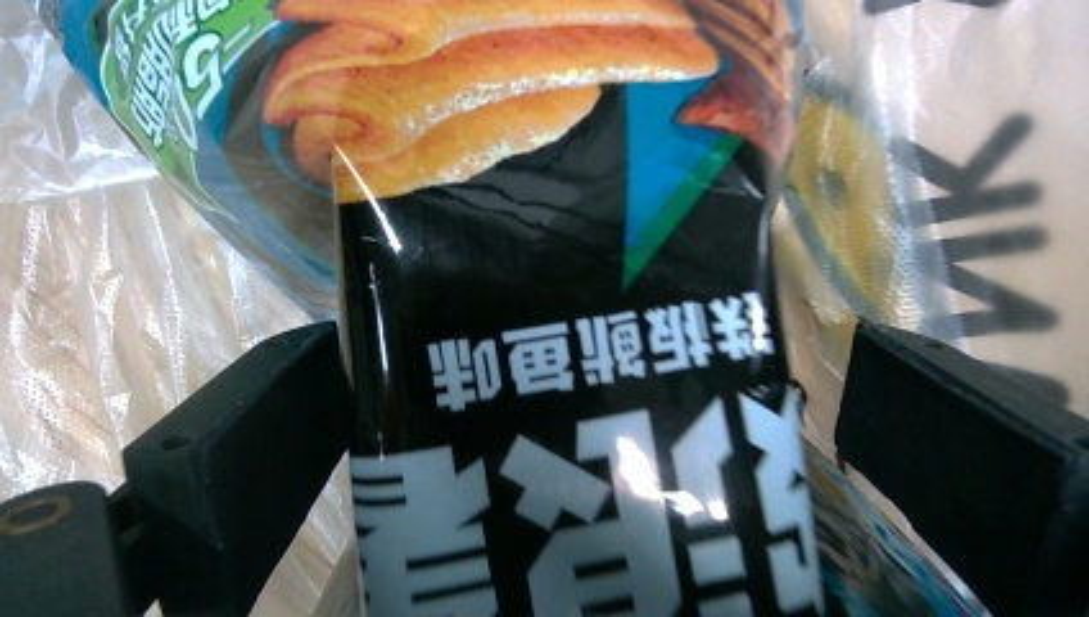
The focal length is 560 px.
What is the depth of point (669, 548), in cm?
5.3
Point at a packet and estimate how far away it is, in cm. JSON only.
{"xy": [550, 158], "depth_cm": 5.8}
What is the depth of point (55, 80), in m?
0.12
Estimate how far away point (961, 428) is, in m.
0.07
